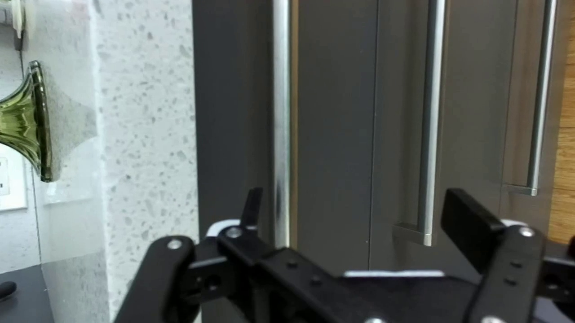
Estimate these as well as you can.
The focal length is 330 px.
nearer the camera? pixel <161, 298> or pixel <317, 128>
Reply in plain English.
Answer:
It's pixel <161, 298>.
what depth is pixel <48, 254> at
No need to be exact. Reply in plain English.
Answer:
About 0.45 m.
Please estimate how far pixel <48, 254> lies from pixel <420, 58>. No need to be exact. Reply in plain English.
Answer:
Approximately 0.52 m.
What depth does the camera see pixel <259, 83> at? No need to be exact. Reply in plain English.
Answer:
Approximately 0.17 m.
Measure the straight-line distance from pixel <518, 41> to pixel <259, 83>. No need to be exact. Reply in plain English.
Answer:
Straight line: 0.45 m.
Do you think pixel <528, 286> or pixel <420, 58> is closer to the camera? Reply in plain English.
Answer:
Pretty sure it's pixel <528, 286>.
